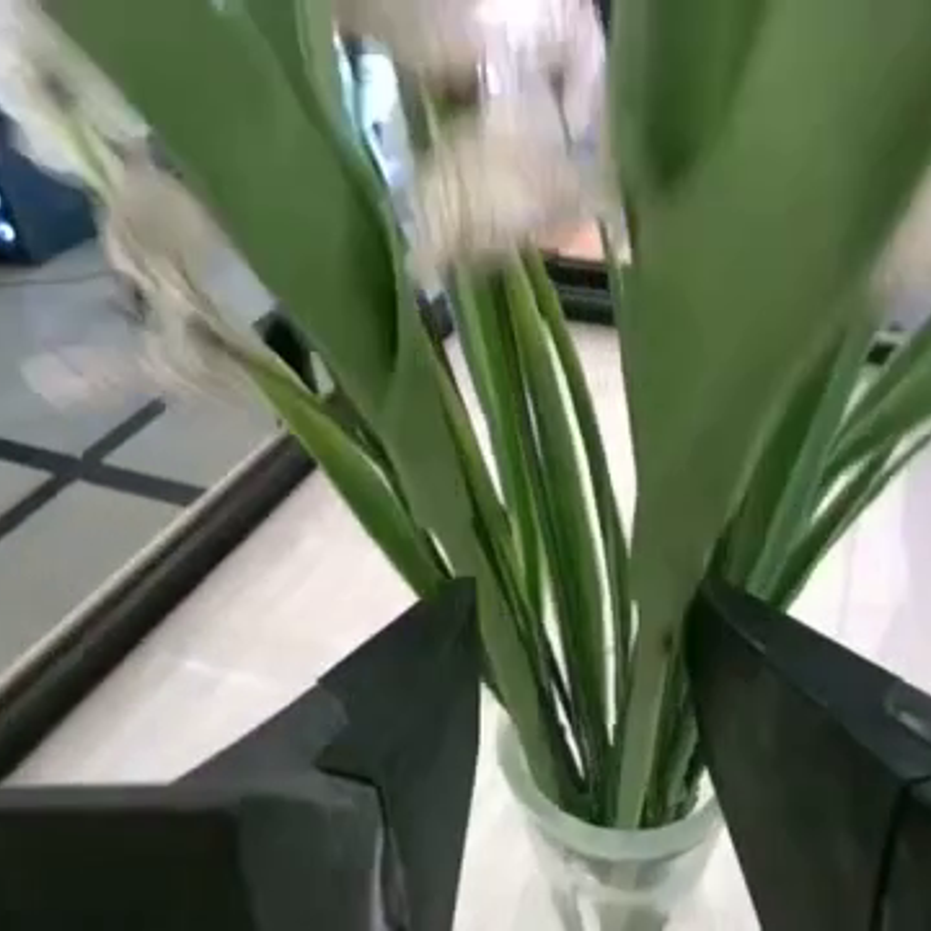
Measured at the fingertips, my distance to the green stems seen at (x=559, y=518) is 16 millimetres.
